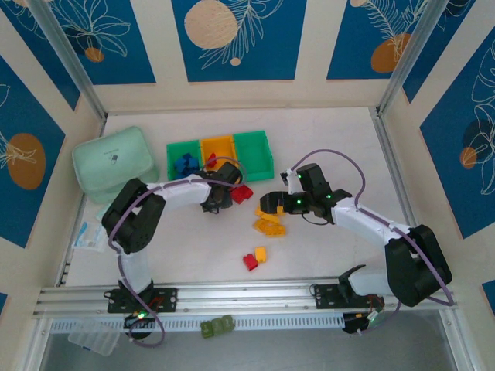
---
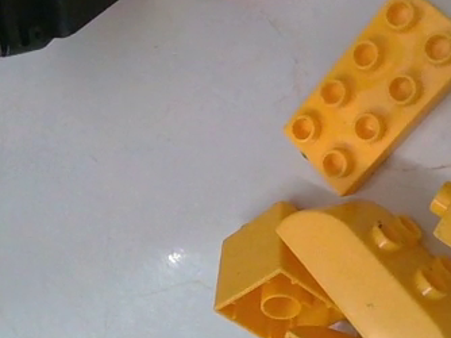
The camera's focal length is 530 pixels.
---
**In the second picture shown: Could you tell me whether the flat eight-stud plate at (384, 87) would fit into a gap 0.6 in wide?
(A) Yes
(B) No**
(B)

